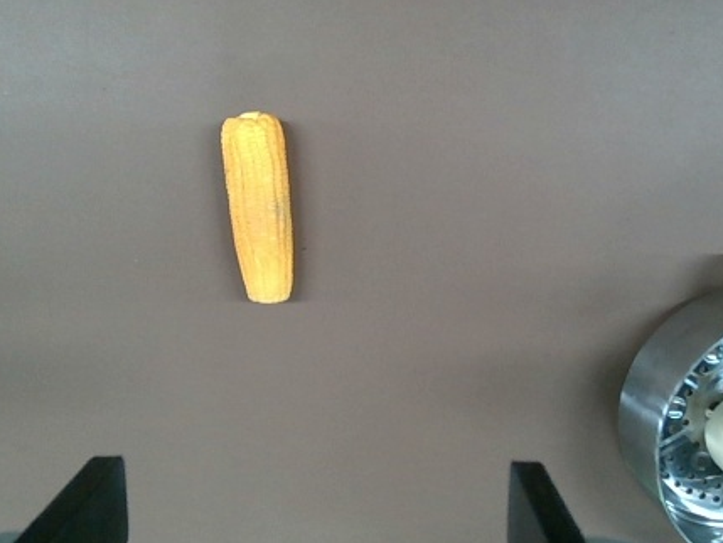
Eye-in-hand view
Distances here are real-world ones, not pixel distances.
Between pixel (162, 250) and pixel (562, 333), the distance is 0.360 meters.
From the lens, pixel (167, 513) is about 0.615 meters away.
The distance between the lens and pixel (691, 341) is 0.528 meters.
